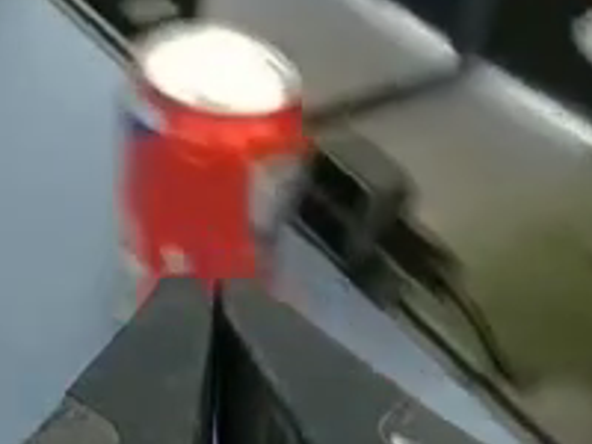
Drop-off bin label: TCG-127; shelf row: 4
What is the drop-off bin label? TCG-127
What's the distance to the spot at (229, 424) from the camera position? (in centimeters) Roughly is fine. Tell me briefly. Roughly 9 centimeters.
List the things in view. Can, dark gripper jaws, black cable, light blue surface
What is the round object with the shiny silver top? A red drink can
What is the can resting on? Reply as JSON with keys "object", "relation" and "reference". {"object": "can", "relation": "on", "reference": "light blue surface"}
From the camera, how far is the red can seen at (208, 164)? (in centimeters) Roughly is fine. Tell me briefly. Close to 34 centimeters.
